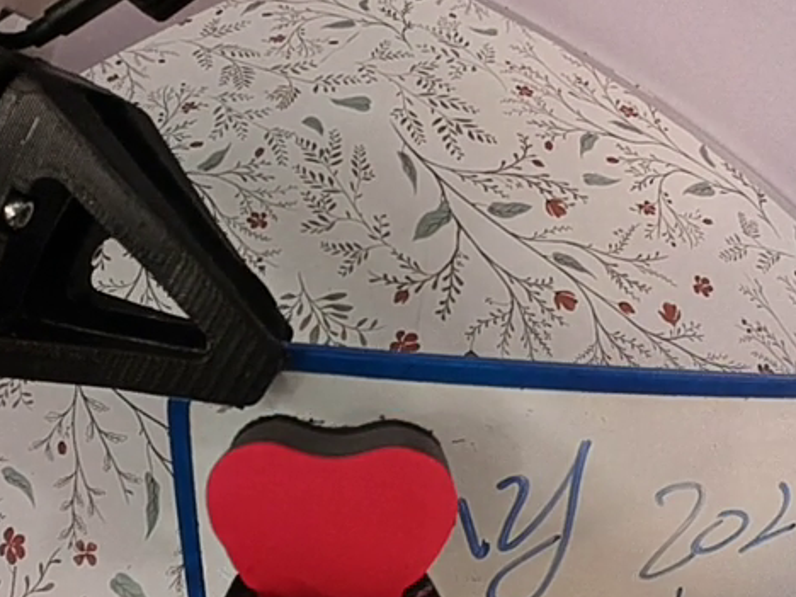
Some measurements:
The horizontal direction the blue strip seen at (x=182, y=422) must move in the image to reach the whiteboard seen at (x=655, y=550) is right.
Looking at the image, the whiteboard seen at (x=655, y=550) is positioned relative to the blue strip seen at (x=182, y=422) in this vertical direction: down.
